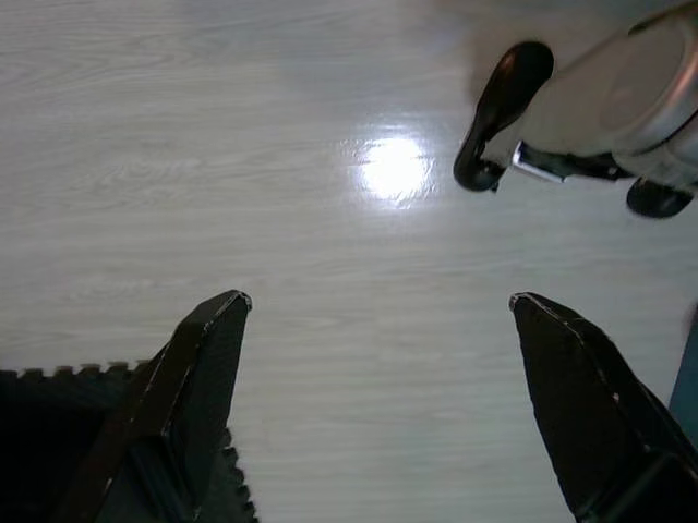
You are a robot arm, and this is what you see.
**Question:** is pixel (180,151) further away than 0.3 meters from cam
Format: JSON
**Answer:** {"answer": true}

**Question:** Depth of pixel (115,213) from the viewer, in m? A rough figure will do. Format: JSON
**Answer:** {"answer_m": 0.68}

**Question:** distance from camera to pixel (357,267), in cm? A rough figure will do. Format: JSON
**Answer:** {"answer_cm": 69}

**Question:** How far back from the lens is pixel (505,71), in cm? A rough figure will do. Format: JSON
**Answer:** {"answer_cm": 55}

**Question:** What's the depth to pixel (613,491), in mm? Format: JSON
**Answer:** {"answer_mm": 70}

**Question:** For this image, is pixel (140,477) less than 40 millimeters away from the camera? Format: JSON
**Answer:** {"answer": false}

